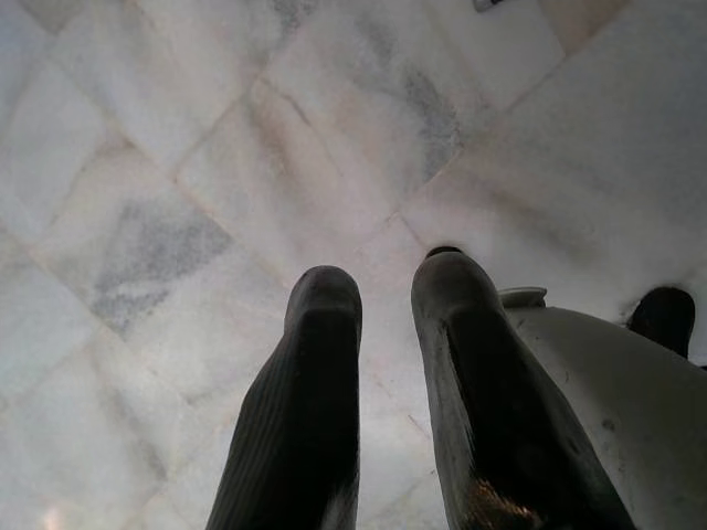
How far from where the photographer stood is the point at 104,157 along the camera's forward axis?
2.238 ft

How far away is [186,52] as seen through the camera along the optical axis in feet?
2.13

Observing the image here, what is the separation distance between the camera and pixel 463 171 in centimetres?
61.8

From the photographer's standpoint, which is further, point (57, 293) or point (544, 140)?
point (57, 293)

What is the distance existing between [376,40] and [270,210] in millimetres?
277

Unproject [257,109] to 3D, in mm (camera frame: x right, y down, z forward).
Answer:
(-140, -220, 644)

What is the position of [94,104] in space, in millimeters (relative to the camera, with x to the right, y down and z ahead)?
(-393, -240, 675)

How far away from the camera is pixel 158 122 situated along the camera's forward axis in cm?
66.5

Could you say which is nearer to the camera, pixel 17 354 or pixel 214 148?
pixel 214 148

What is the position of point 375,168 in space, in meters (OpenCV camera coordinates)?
(0.026, -0.133, 0.631)

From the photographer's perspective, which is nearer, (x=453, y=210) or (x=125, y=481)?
(x=453, y=210)

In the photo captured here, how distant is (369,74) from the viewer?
24.40 inches

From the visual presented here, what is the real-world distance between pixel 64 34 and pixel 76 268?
0.35 meters

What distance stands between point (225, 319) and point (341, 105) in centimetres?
35.7

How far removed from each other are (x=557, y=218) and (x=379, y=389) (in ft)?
1.14

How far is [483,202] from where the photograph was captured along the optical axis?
61.9 centimetres

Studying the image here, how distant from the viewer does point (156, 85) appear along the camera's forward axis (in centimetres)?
65.9

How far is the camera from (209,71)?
647 mm

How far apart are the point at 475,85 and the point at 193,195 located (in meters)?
0.43

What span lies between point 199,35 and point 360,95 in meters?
0.25

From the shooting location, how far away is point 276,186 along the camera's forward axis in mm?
651
